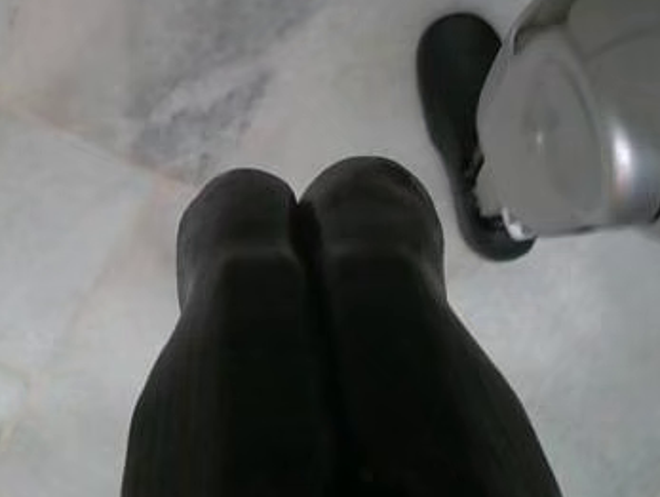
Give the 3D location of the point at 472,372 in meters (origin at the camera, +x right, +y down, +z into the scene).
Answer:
(0.012, 0.010, 0.069)

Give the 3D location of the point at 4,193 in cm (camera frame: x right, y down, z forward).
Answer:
(-27.5, -4.6, 63.1)

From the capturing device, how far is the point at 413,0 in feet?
1.908

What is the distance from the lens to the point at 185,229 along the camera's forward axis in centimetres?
9.1

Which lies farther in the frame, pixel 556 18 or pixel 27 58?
pixel 27 58

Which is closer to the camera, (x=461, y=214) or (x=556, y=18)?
(x=556, y=18)

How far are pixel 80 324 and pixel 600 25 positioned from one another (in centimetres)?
53.8

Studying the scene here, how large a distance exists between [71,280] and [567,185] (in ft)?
1.575

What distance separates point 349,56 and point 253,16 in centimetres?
8.0

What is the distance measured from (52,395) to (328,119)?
34.7 centimetres

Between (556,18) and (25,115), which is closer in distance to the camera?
(556,18)

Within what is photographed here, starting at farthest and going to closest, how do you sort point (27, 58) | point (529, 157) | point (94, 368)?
point (94, 368), point (27, 58), point (529, 157)

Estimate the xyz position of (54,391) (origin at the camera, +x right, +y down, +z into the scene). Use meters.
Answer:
(-0.245, 0.127, 0.681)

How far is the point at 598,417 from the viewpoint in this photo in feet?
2.182

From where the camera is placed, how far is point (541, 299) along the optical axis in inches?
25.33

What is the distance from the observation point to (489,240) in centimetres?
59.7

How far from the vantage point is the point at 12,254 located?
64.7cm

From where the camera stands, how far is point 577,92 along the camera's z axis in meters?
0.255

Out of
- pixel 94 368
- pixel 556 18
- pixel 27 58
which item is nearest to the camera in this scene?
pixel 556 18

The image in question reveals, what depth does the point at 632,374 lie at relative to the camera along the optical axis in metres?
0.658

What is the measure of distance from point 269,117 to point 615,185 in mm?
390

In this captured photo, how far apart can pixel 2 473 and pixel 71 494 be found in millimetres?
67

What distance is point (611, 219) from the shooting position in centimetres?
26.9
